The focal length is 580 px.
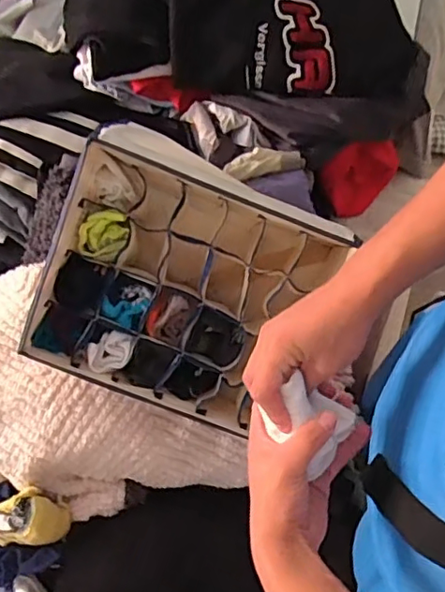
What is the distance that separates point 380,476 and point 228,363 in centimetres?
22.2

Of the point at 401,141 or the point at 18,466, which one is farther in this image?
the point at 401,141

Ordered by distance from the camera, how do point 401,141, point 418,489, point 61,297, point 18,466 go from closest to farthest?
point 418,489 → point 61,297 → point 18,466 → point 401,141

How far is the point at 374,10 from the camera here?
846 mm

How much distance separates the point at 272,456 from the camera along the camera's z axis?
475 millimetres

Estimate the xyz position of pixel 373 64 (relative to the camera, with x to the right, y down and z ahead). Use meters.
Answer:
(0.219, -0.336, 0.848)

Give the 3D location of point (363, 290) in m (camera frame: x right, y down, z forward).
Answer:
(0.110, -0.004, 0.453)

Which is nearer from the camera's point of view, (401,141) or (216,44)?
(216,44)

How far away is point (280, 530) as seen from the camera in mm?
447

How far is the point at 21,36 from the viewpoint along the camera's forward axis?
102.1cm

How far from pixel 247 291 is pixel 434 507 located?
13.12 inches

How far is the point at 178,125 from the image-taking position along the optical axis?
2.893 ft

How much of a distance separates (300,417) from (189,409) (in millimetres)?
202

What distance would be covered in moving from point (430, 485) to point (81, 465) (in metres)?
0.469

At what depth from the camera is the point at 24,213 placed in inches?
34.48

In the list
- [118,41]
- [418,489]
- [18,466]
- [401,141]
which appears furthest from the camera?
[401,141]

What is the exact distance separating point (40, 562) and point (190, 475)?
0.691ft

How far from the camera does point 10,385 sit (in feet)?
2.376

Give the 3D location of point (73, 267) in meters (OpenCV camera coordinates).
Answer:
(-0.164, -0.031, 0.633)

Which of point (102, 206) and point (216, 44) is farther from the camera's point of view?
point (216, 44)

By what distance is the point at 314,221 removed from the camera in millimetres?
642

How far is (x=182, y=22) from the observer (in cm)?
80.6

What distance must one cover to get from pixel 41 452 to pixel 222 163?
484 mm
